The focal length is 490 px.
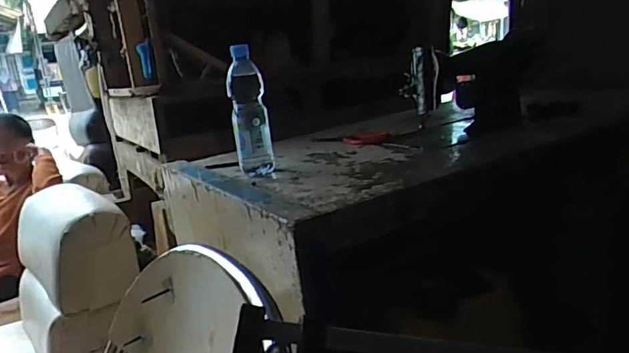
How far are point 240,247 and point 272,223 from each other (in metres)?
0.152

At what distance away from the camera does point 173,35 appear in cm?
131.0

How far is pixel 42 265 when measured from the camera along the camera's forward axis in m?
1.330

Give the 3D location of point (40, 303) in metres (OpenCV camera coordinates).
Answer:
(-0.819, 0.379, 1.444)

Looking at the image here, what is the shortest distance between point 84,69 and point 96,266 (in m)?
1.095

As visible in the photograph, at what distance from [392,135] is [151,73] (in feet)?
2.045

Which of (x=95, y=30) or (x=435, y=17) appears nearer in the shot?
(x=95, y=30)

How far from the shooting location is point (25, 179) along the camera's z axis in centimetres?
178.2

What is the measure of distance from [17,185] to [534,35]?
180.0 cm

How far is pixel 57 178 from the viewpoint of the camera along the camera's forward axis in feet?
5.543

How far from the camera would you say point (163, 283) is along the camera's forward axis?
0.529 metres

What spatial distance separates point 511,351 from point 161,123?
928 millimetres

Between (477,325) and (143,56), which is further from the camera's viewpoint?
(143,56)

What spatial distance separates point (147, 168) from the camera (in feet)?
4.625

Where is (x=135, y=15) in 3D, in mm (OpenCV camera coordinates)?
(-442, -398, 1201)

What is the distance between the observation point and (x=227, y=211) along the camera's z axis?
79.1 centimetres

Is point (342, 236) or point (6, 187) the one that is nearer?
point (342, 236)

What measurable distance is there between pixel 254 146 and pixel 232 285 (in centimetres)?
49.5

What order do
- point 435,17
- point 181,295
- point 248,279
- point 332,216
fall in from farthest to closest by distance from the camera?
point 435,17 → point 332,216 → point 181,295 → point 248,279

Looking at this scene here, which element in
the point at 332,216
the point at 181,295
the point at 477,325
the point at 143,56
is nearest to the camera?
the point at 181,295

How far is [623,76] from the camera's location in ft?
2.865

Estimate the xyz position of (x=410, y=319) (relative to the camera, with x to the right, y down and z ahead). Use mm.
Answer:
(165, 246, 842)

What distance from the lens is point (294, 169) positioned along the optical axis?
0.913 metres
